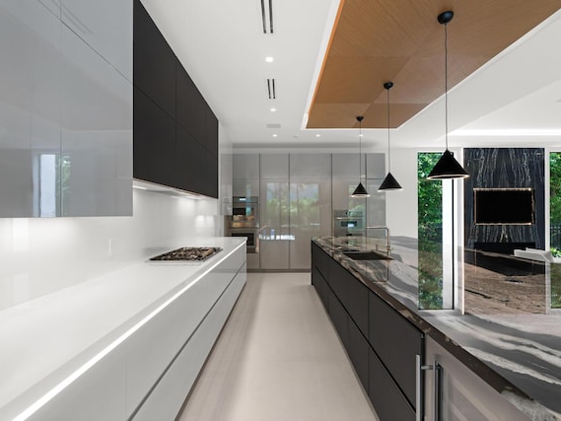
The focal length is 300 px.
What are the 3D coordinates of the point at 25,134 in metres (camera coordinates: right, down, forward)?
(-0.84, -0.25, 1.00)

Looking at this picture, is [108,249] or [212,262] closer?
[108,249]

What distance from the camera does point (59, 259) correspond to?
1651 millimetres

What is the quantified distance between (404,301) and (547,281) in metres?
0.96

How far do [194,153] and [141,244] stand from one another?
1.15m

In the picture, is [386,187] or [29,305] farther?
[386,187]

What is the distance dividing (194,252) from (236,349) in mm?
1001

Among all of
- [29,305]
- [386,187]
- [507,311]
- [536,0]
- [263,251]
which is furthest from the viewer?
[263,251]

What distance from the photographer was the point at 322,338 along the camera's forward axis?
119 inches

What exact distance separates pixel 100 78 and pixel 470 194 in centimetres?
726

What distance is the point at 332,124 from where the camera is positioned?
472 centimetres

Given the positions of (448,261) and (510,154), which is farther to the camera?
(510,154)

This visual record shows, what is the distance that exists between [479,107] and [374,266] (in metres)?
3.24

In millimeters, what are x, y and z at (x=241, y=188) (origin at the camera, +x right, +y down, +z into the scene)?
(-823, -451, 6344)

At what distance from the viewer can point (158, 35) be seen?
227cm

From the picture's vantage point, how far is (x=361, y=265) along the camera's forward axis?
7.30ft

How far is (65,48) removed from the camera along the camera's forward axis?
1217 millimetres

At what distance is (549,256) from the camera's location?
4858mm

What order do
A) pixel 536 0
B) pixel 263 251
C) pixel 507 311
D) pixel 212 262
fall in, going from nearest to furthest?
pixel 507 311 < pixel 536 0 < pixel 212 262 < pixel 263 251

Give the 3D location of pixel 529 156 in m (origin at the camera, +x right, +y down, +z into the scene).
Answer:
(5.43, -1.18, 6.66)

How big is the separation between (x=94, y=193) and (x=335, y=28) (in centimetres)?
189

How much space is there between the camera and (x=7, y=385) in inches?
29.6

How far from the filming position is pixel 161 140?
91.6 inches
